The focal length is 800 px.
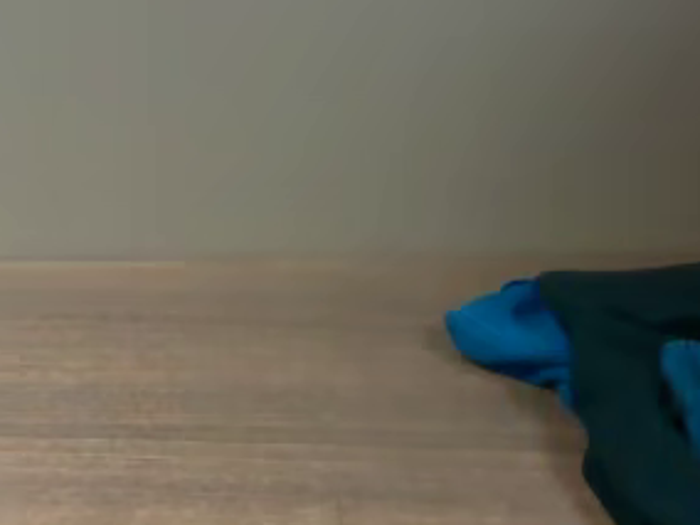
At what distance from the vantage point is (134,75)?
547mm

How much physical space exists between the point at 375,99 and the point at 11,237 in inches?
11.52

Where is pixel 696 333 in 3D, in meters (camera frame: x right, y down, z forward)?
(0.176, 0.038, 0.465)

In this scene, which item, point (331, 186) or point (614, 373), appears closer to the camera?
point (614, 373)

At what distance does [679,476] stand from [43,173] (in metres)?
0.440

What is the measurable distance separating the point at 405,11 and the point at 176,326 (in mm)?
263

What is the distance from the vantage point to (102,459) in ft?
1.291

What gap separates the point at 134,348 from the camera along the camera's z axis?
495 mm

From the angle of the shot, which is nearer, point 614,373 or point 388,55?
point 614,373

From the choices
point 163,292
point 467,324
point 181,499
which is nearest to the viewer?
point 181,499

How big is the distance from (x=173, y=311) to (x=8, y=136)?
0.178 m

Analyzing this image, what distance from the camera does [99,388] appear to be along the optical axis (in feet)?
1.480

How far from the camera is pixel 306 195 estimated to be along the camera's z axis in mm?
612

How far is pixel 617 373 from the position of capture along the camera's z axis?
446 mm

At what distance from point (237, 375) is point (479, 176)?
257 mm

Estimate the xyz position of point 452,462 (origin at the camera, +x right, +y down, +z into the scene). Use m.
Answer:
(0.049, 0.102, 0.425)

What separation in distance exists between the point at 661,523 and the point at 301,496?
0.502ft

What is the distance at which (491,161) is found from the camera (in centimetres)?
62.6

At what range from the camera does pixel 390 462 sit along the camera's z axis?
41.9cm

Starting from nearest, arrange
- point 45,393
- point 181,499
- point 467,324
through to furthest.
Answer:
point 181,499 < point 45,393 < point 467,324

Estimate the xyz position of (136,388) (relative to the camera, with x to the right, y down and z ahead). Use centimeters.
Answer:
(-12.5, 7.4, 45.5)

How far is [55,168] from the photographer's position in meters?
0.566
